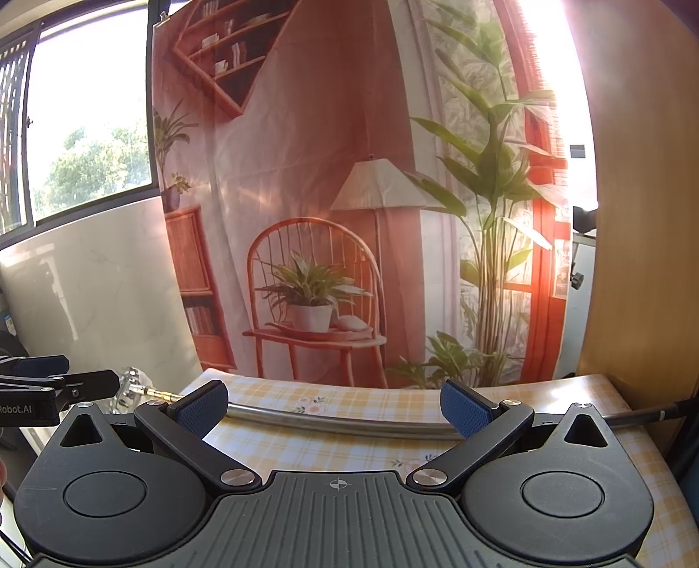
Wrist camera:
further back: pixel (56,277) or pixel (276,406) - pixel (56,277)
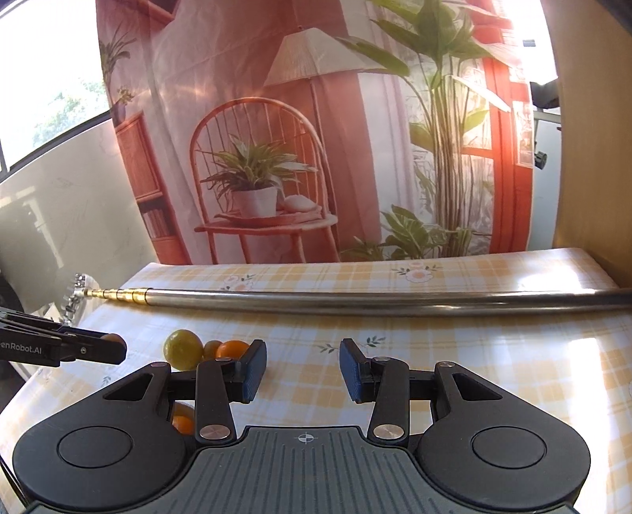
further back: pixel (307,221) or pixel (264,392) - pixel (307,221)
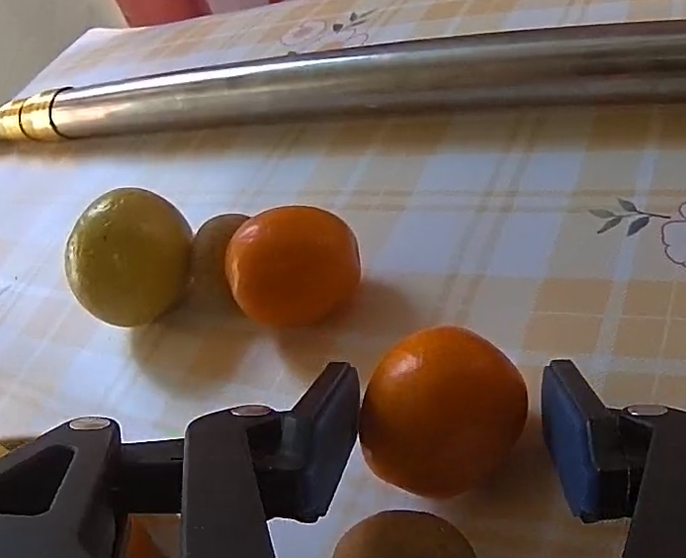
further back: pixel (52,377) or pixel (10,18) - pixel (10,18)
